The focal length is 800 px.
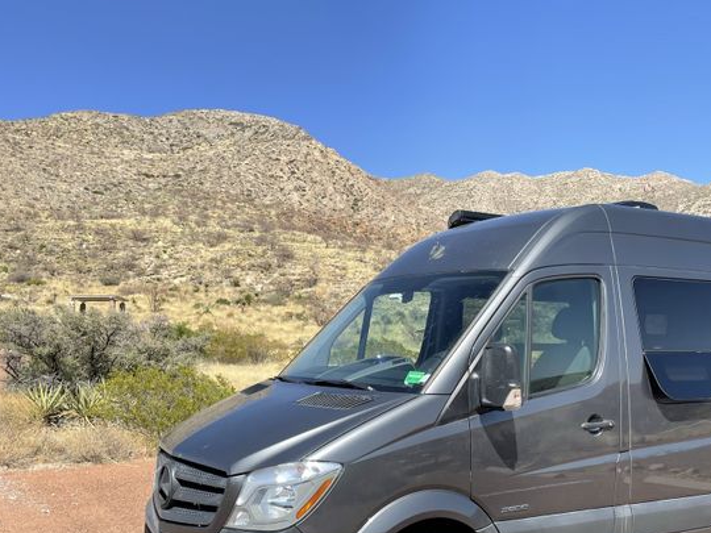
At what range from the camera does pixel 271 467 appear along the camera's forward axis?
3.92 meters

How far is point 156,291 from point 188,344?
20.5 meters

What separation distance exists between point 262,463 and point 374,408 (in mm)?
635

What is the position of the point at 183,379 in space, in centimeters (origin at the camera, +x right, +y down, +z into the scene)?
(-256, 170, 1213)

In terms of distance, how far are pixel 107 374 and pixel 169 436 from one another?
9.89m

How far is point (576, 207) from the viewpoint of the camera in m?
5.20

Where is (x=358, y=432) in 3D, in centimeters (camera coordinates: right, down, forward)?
(2, 83, 398)

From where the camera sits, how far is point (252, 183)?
215 feet

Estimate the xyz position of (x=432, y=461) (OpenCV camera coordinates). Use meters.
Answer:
(0.40, 1.01, 4.07)

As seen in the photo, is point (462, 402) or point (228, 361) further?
point (228, 361)

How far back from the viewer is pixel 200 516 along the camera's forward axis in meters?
4.13

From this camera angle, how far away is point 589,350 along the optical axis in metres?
4.80

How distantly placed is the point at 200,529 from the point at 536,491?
71.8 inches

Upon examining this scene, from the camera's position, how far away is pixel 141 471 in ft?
32.0

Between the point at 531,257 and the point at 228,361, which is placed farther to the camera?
the point at 228,361

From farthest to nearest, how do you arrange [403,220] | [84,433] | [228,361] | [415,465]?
[403,220], [228,361], [84,433], [415,465]

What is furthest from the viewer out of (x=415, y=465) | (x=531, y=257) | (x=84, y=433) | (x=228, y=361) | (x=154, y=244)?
(x=154, y=244)

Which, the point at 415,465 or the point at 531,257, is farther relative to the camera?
the point at 531,257

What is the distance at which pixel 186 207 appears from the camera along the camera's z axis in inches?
2260

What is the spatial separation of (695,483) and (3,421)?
945cm

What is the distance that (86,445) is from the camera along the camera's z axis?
34.1 ft

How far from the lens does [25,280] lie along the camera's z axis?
4103 cm

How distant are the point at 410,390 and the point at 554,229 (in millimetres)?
1423
